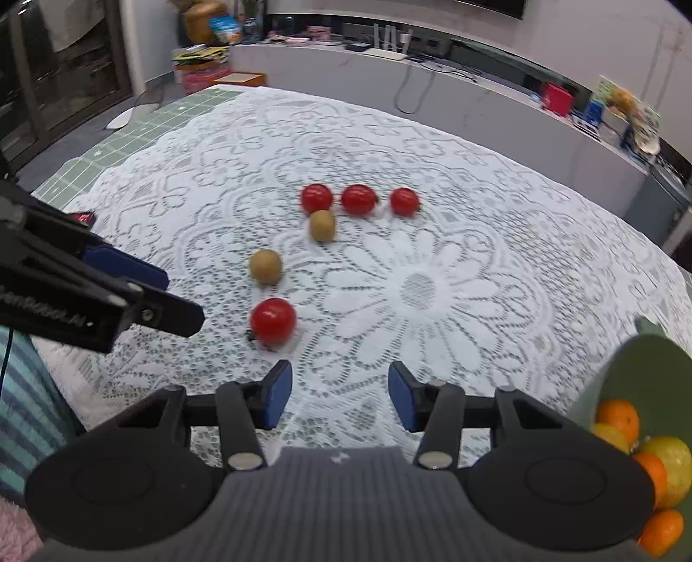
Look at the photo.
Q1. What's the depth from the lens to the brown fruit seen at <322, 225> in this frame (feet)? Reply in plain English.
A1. In this image, the depth of the brown fruit seen at <322, 225> is roughly 0.9 ft.

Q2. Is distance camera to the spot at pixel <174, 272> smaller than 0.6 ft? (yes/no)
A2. No

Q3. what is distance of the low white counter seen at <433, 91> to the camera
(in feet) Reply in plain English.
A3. The camera sees the low white counter seen at <433, 91> at a depth of 4.1 ft.

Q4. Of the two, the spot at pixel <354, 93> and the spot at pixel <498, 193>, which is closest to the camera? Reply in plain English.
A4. Out of the spot at pixel <354, 93> and the spot at pixel <498, 193>, closest to the camera is the spot at pixel <498, 193>.

